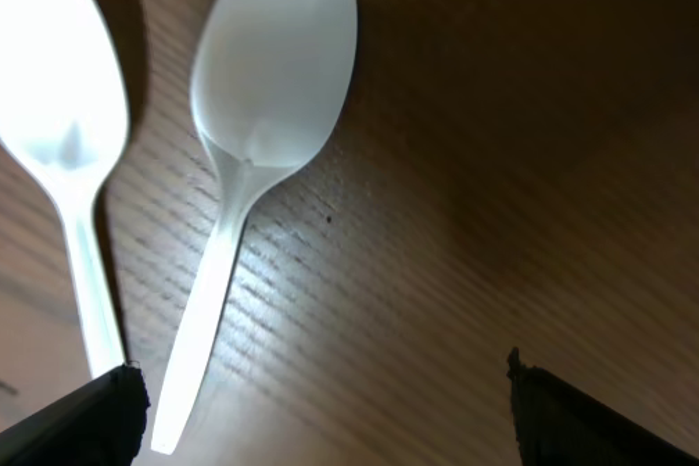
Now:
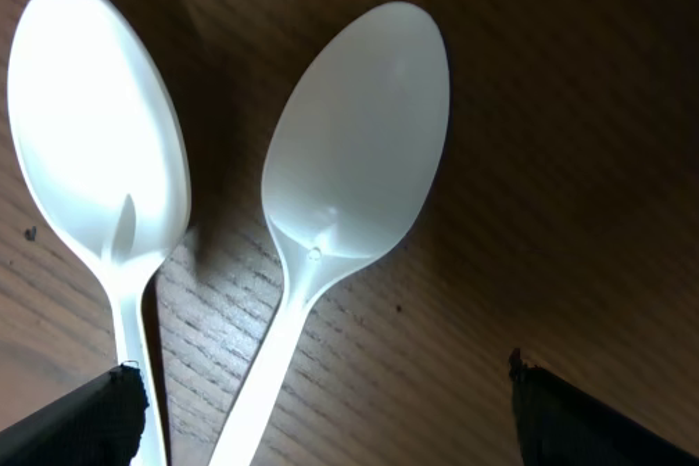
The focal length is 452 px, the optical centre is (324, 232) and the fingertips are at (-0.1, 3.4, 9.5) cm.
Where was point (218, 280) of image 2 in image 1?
[162, 196]
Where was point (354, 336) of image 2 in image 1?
[290, 248]
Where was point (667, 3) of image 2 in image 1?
out of view
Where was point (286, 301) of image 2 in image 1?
[220, 220]
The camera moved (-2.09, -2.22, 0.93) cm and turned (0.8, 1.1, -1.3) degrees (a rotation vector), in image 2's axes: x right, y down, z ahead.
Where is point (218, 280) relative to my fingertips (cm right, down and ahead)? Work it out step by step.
Same point in image 1: (162, 196)
Lens distortion: small
With the camera's turn undone = (162, 196) rotated by (-0.8, -1.1, 1.3) degrees = (153, 198)
Shift in y = 198 - 280 = -82 px
Pixels from centre = 198 - 232 = -34 px
Depth = (focal length * move down - pixels from centre * move ahead) / shift = (452 * (-2.22) - (-34) * 0.93) / (-82) = (-1003.44 - (-31.62)) / (-82) = -971.82 / (-82) = 11.9 cm
Right of the camera = (x - centre x) * depth / focal length = (218 - 324) * 11.9 / 452 = -2.8 cm
Down from the camera = (y - centre y) * depth / focal length = (280 - 232) * 11.9 / 452 = 1.3 cm
Offset = (right, down, depth) - fingertips = (-2.8, 1.3, 11.9) - (-0.1, 3.4, 9.5) = (-2.7, -2.1, 2.4) cm
Between the fingers? no
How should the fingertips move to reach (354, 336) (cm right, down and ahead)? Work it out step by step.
Same point in image 1: (290, 248)
Lens distortion: small
With the camera's turn undone = (290, 248) rotated by (-0.8, -1.1, 1.3) degrees = (281, 253)
Shift in y = 253 - 336 = -83 px
Pixels from centre = 253 - 232 = 21 px
Depth = (focal length * move down - pixels from centre * move ahead) / shift = (452 * (-2.22) - 21 * 0.93) / (-83) = (-1003.44 - 19.53) / (-83) = -1022.97 / (-83) = 12.3 cm
Right of the camera = (x - centre x) * depth / focal length = (354 - 324) * 12.3 / 452 = 0.8 cm
Down from the camera = (y - centre y) * depth / focal length = (336 - 232) * 12.3 / 452 = 2.8 cm
Offset = (right, down, depth) - fingertips = (0.8, 2.8, 12.3) - (-0.1, 3.4, 9.5) = (0.9, -0.6, 2.8) cm
Between the fingers? no
